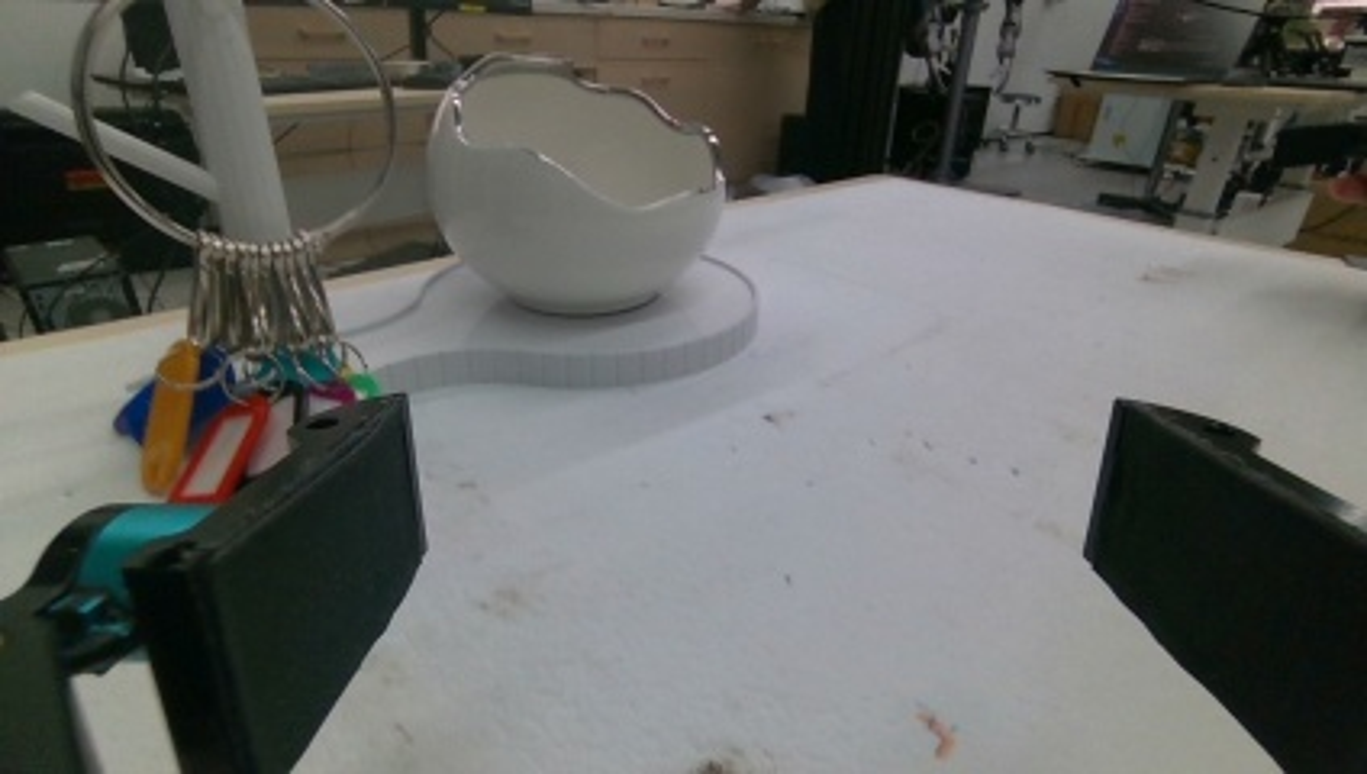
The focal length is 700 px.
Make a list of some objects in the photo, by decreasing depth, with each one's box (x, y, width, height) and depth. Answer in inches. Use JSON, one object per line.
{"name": "cardboard box", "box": [1054, 90, 49, 52], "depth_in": 171.8}
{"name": "wooden drawer cabinet", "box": [596, 19, 213, 165], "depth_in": 123.5}
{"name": "black curtain", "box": [800, 0, 122, 184], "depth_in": 106.1}
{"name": "white round stand", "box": [355, 258, 403, 135], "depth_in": 11.9}
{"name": "white ceramic bowl", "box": [429, 55, 296, 261], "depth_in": 10.6}
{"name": "colorful key tag", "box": [258, 352, 77, 32], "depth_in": 9.1}
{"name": "colorful key tag", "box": [245, 384, 61, 97], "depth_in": 9.1}
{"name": "colorful key tag", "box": [142, 339, 58, 154], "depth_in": 8.4}
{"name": "colorful key tag", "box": [171, 393, 100, 110], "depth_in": 8.3}

